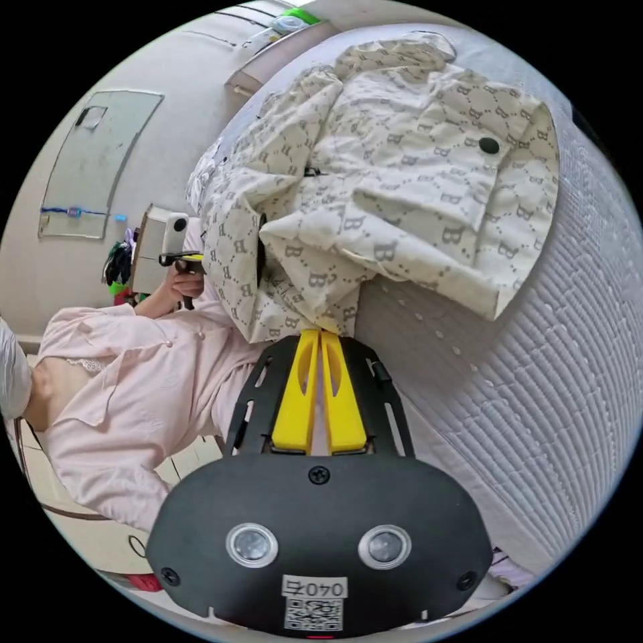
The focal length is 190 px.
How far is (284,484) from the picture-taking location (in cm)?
3.9
